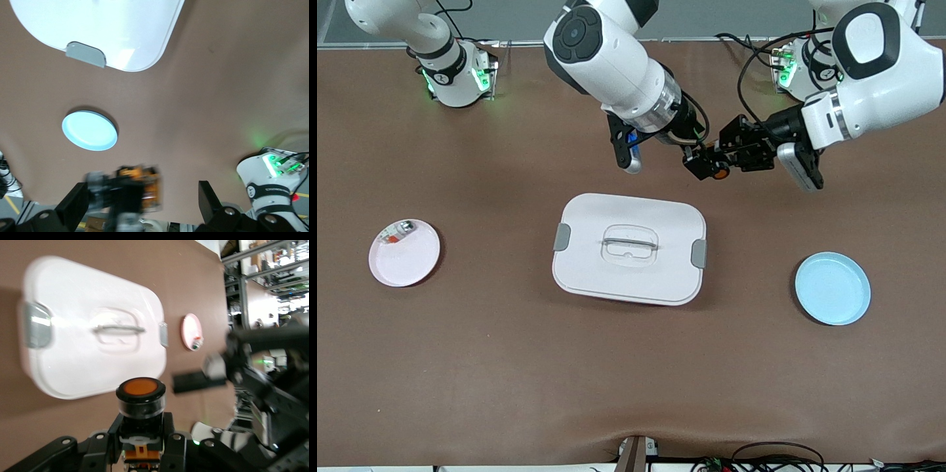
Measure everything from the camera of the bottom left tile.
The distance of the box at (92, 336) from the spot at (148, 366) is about sixteen centimetres.
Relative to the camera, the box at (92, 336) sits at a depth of thirty-four centimetres.
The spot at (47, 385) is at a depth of twenty-eight centimetres.
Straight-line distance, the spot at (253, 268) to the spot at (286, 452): two hundred four centimetres.
